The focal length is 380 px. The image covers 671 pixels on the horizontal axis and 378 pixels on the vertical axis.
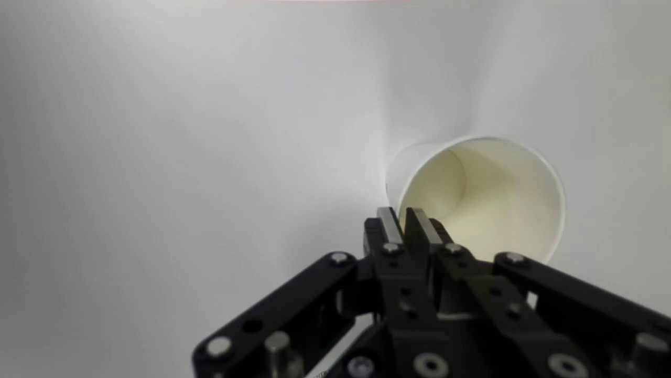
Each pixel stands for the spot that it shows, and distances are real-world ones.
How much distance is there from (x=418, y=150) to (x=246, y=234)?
0.416ft

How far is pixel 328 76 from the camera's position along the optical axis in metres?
0.246

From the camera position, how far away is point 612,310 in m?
0.102

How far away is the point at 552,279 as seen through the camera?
0.115m

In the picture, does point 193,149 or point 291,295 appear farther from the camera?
point 193,149

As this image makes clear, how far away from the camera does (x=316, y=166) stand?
256mm

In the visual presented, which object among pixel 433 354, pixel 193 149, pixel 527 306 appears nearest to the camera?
pixel 433 354

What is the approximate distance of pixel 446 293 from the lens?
11.8 cm

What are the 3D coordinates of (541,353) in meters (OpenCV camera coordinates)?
(0.042, 0.033, 0.078)

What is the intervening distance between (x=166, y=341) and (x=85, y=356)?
0.174ft

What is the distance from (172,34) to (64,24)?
59 mm

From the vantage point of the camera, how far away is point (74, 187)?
23.8 cm

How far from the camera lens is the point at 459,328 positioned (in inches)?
3.73

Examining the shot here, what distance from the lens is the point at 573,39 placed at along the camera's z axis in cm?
26.4

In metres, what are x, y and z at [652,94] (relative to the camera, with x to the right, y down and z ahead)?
(0.231, -0.070, 0.280)

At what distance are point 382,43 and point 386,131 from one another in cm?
5.6

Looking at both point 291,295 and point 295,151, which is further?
point 295,151
